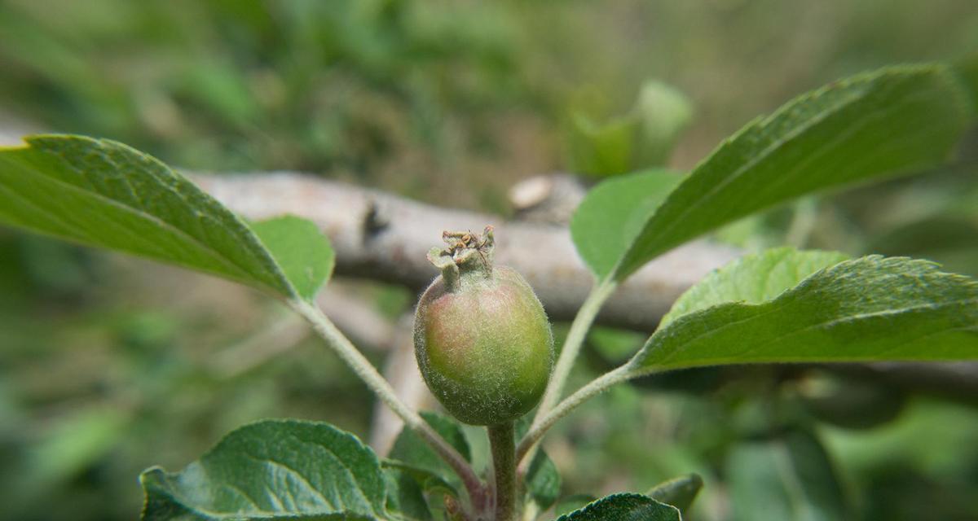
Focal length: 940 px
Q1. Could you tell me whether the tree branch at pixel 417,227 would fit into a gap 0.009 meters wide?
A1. Nope

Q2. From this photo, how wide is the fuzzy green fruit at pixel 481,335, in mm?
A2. 16 millimeters, roughly.

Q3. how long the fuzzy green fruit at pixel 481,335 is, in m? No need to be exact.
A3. Somewhere around 0.02 meters.

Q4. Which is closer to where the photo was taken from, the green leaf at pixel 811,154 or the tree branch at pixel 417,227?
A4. The green leaf is in front.

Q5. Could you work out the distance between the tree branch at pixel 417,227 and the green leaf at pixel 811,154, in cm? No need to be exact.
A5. Approximately 9 centimeters.

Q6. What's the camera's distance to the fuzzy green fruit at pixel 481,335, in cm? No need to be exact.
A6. About 11 centimeters from the camera.

